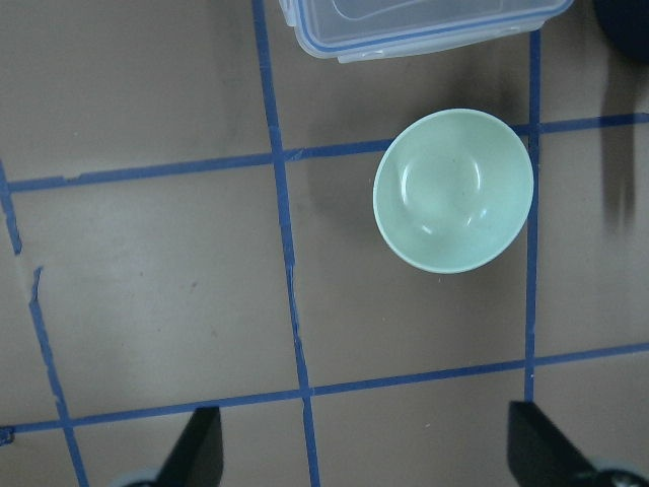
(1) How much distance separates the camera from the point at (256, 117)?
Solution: 41.8 centimetres from the camera.
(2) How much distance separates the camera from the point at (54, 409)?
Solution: 47.6 centimetres from the camera.
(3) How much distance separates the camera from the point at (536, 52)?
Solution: 41.9 centimetres from the camera.
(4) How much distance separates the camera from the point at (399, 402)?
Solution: 49.9 centimetres from the camera.
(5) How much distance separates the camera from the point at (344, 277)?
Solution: 46.1 centimetres from the camera.
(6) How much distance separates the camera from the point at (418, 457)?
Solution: 51.8 centimetres from the camera.
